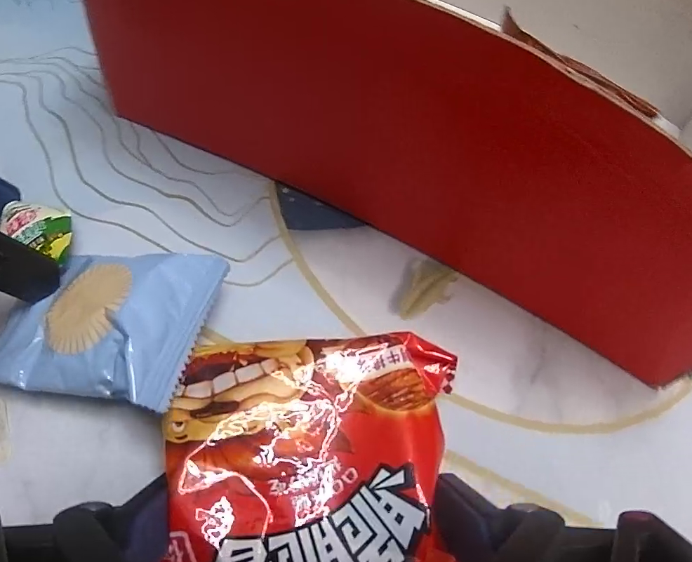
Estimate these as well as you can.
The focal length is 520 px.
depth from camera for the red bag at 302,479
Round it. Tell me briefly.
5 inches from the camera.

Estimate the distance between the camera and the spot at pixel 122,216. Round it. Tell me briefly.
The spot at pixel 122,216 sits about 8 inches away.

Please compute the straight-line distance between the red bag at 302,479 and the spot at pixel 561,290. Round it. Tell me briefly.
Around 5 inches, point to point.

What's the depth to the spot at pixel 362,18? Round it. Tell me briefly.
Maybe 5 inches.

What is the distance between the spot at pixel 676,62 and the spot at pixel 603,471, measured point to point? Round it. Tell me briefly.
Looks like 10 inches.

